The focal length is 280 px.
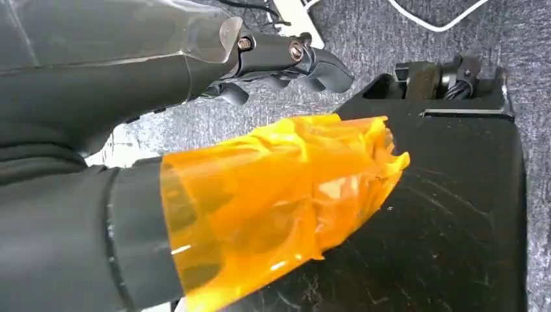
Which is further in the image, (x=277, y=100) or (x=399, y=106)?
(x=277, y=100)

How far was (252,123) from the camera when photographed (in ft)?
2.418

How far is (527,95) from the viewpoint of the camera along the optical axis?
406mm

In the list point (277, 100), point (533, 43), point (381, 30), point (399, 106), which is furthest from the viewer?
point (277, 100)

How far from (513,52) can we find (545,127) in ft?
0.386

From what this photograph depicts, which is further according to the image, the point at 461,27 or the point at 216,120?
the point at 216,120

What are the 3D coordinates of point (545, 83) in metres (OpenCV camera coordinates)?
(0.380, -0.104, 0.393)

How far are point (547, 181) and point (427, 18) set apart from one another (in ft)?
1.007

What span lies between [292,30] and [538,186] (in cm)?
51.7

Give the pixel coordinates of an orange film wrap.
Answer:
(280, 201)

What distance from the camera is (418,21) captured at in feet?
1.562

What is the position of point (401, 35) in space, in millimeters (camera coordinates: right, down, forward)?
(224, -217, 497)

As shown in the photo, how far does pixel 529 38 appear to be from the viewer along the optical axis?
397mm

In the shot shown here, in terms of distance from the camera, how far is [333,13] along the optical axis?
0.568 m

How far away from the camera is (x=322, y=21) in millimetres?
584

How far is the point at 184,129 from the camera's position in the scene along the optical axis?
0.907 m

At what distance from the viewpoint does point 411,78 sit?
0.521 feet

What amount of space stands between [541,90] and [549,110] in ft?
0.102
